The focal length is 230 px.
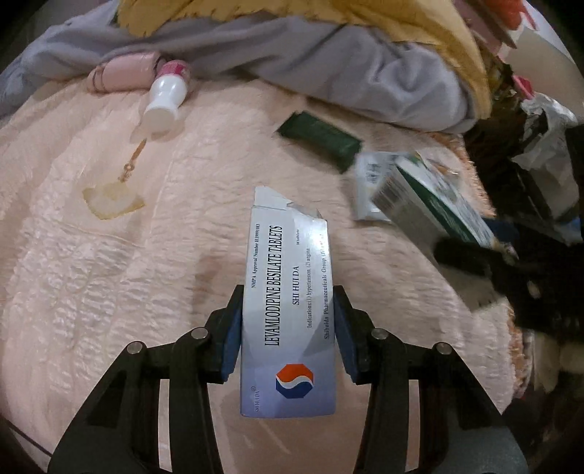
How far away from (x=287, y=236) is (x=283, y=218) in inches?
0.43

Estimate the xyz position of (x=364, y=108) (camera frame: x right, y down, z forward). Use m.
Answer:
(0.093, -0.158, 0.232)

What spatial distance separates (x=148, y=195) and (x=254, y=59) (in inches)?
8.74

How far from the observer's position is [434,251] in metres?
0.116

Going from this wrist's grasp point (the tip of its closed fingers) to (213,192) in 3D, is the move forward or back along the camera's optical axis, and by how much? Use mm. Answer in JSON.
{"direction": "forward", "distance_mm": 50}

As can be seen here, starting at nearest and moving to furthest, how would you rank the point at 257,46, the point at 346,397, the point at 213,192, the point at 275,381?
the point at 275,381 → the point at 346,397 → the point at 213,192 → the point at 257,46

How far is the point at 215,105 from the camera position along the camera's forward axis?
22.7cm

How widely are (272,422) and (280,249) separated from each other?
4.53 inches

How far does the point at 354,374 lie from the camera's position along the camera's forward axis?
0.214 feet

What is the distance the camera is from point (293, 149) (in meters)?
0.228

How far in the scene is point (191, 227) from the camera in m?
0.162

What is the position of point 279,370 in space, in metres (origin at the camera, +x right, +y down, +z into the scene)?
(-0.004, 0.059, 0.088)

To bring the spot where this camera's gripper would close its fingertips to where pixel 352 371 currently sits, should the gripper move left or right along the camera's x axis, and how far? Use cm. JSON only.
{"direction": "right", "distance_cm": 2.3}

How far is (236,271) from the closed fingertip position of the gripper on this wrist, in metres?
0.047

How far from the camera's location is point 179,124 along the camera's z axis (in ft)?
0.672

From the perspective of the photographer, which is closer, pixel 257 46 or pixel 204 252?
pixel 204 252

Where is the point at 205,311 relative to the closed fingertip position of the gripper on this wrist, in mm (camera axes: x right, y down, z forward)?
(-55, 14, 7)

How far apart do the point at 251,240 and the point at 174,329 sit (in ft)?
0.271

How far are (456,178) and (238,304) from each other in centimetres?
24.2

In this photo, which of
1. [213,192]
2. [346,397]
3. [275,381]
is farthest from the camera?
[213,192]

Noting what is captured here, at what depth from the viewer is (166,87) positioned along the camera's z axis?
7.30 inches

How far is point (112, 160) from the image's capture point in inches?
6.68

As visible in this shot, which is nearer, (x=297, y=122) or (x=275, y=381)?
(x=275, y=381)

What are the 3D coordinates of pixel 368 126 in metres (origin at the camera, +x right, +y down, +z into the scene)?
(0.112, -0.158, 0.276)

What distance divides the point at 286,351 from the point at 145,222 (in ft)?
0.473

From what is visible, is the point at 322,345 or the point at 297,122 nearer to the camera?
the point at 322,345

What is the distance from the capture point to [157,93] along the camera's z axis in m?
0.182
